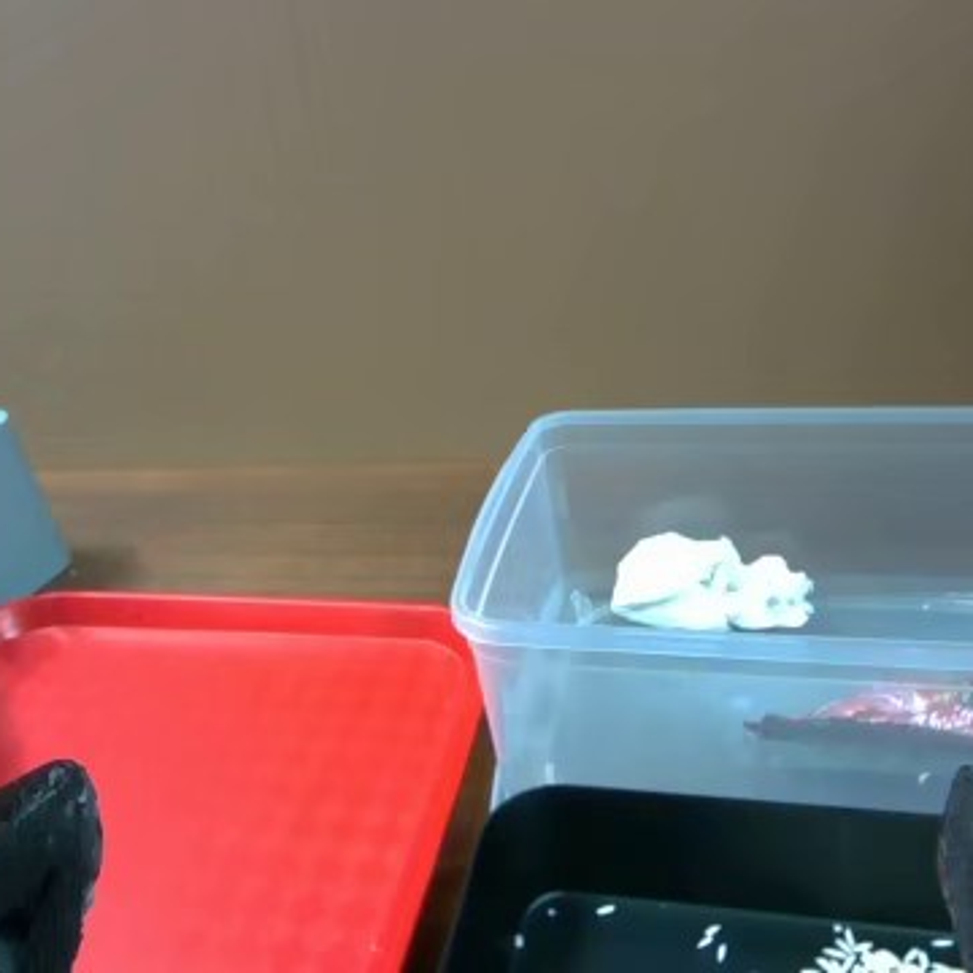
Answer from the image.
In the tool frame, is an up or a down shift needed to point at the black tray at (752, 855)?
down
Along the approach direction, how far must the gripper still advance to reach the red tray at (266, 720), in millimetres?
240 mm
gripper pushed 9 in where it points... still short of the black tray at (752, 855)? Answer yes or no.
no
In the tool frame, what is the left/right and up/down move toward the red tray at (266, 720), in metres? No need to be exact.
0.11 m to the left and 0.19 m down
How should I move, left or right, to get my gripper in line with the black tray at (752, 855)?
right
